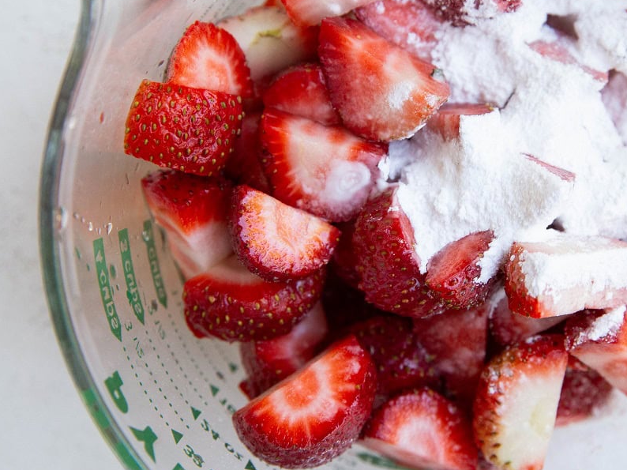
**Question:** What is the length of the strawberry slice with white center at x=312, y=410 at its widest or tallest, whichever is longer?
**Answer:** The estimated length of the strawberry slice with white center at x=312, y=410 is 3.0 cm.

